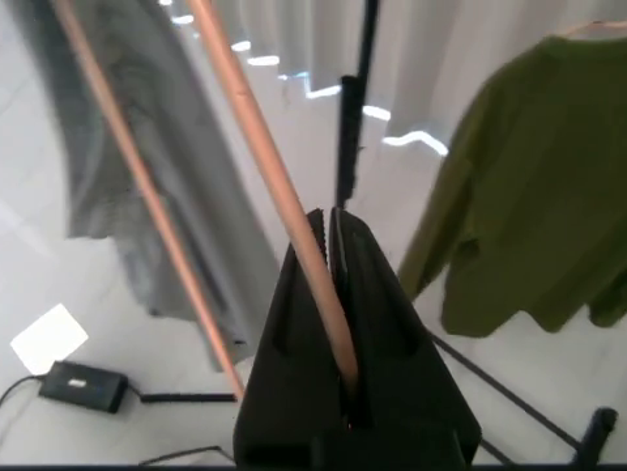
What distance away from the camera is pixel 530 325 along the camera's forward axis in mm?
1220

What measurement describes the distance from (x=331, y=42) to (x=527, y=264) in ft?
4.060

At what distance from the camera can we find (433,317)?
122.3 cm

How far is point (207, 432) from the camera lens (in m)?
1.040

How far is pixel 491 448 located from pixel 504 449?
33 millimetres

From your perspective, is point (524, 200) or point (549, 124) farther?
point (524, 200)

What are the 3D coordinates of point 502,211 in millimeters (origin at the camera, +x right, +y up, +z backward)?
(205, 26, -467)

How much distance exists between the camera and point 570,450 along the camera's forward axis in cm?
105.4

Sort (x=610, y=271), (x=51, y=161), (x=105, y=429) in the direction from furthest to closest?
(x=51, y=161), (x=105, y=429), (x=610, y=271)

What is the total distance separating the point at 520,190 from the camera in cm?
44.8

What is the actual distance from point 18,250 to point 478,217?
1.392 m

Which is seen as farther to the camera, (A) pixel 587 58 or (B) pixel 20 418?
(B) pixel 20 418

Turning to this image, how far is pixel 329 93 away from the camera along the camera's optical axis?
1.697m

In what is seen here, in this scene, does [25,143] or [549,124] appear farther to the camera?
[25,143]

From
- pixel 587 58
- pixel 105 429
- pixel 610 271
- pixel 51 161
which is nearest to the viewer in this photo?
pixel 587 58

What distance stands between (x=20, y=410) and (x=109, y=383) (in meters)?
0.247

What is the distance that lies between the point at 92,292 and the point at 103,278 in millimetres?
54

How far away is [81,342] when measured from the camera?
1.145m

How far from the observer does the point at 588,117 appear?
0.376 meters

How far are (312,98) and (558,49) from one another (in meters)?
1.446

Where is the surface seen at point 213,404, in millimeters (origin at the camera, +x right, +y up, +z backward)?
(-260, -438, -1074)

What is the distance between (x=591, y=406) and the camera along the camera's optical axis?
3.652ft

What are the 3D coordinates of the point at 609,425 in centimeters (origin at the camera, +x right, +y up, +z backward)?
(71.7, -46.2, -104.7)
